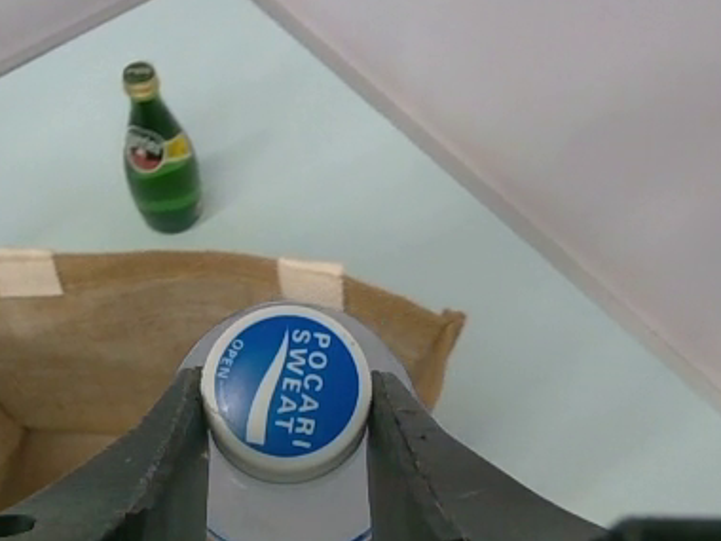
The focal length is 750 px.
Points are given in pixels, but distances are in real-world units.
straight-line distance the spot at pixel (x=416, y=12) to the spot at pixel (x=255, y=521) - 647 millimetres.
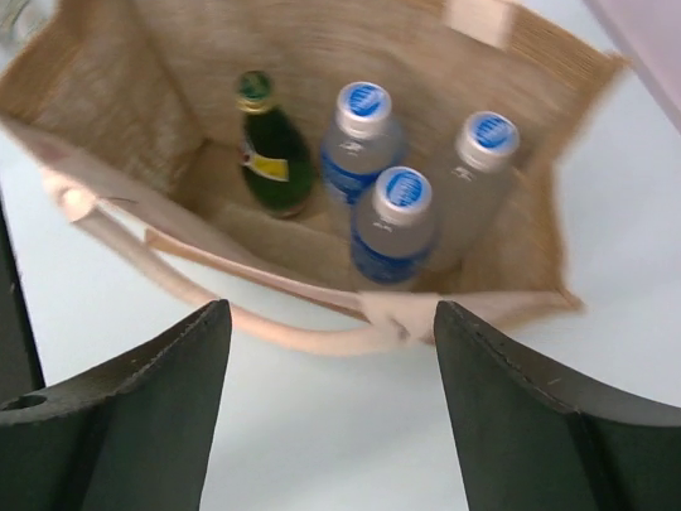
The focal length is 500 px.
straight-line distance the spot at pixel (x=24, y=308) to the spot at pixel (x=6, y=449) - 523 millimetres.
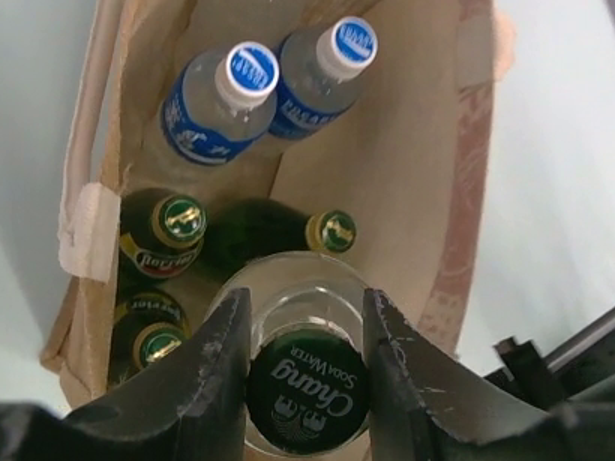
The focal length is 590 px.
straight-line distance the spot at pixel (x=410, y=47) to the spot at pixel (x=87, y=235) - 256 millimetres.
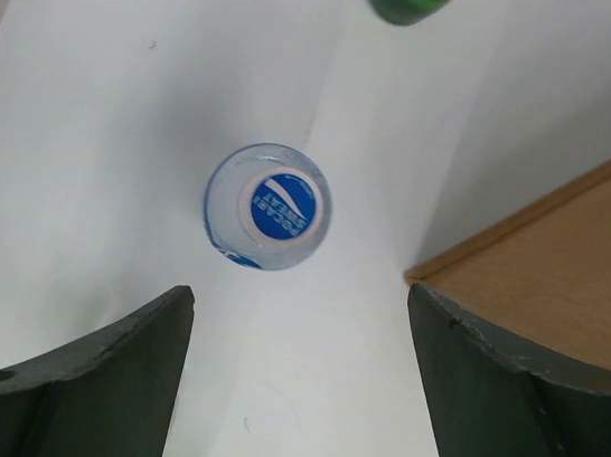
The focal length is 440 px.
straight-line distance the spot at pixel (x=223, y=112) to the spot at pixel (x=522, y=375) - 320 millimetres.
